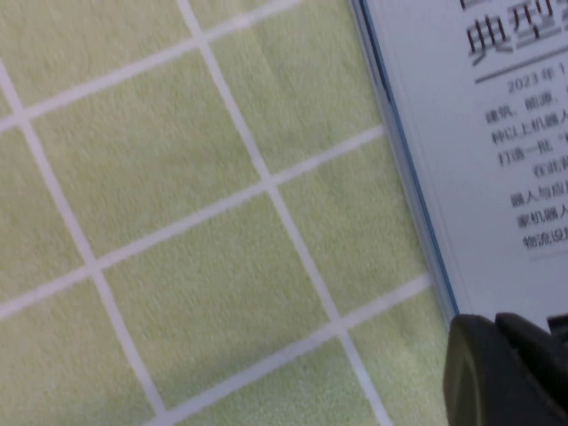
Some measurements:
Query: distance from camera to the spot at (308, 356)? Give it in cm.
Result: Roughly 17.2cm.
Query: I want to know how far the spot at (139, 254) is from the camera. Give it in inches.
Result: I'd say 6.7in.
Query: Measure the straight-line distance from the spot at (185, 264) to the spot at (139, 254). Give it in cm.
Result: I get 1.5cm.
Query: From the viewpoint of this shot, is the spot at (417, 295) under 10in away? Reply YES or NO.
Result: YES
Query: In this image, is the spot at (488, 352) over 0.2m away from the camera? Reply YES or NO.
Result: NO
